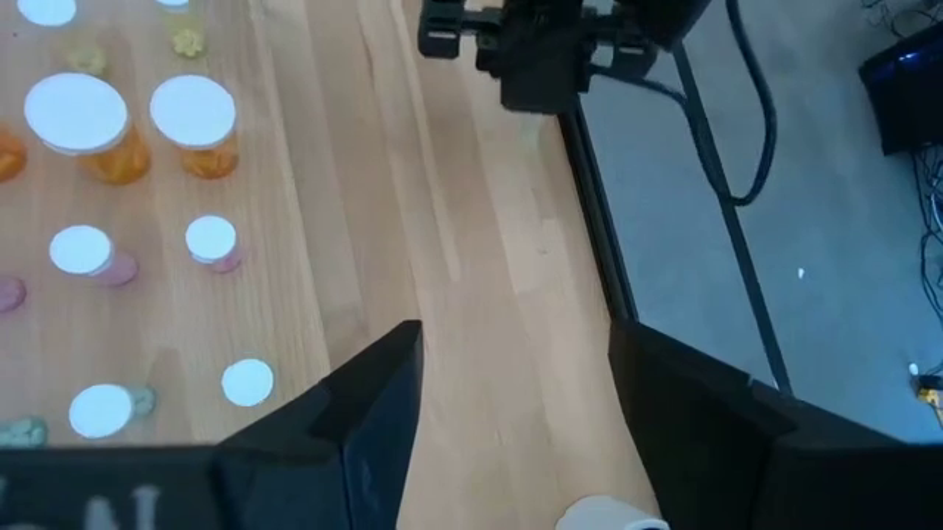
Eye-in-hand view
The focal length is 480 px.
The actual distance between the pink bottle @ (86, 256) and the small white-capped bottle @ (74, 108) is close to 8.3 centimeters.
From the image, the width of the small white-capped bottle @ (74, 108) is estimated at 4.4 centimeters.
The true width of the pink bottle @ (86, 256) is 2.5 centimeters.
Along the camera's viewing axis, the small white-capped bottle @ (74, 108) is 26.0 centimeters out.
